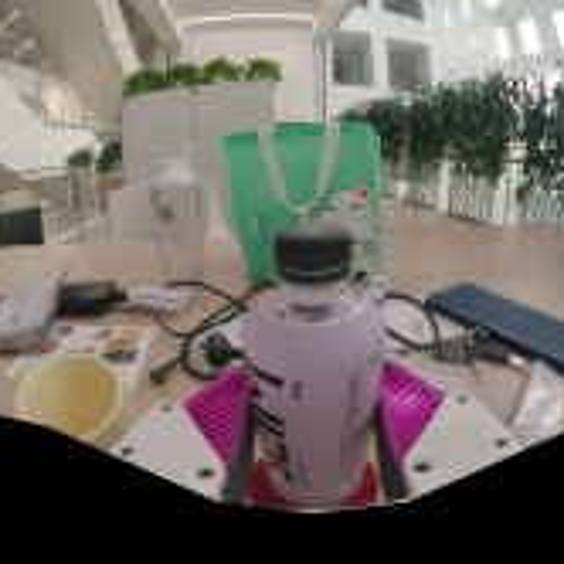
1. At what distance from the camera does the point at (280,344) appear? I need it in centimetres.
9.2
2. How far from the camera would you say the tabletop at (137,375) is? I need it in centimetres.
28.1
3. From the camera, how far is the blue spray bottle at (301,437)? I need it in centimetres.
No blue spray bottle in this image
